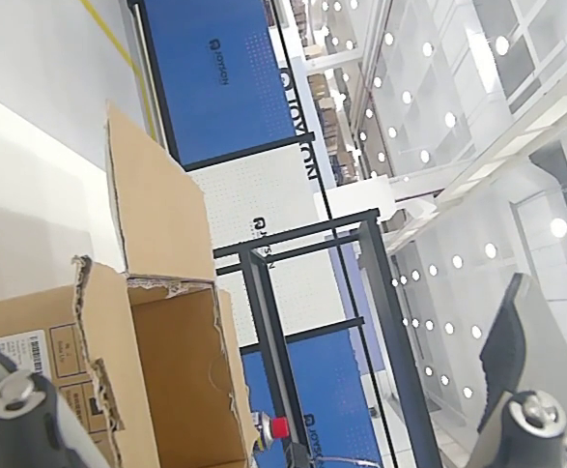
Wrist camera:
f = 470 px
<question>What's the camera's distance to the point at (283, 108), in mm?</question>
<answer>3646 millimetres</answer>
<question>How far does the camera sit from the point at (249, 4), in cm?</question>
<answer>377.0 centimetres</answer>
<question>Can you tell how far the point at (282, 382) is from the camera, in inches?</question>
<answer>50.9 inches</answer>
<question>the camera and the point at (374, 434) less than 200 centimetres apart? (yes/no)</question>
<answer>no</answer>
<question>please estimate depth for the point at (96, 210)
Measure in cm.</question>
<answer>66.5 centimetres</answer>
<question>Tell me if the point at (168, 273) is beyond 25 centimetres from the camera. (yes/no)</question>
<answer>yes</answer>
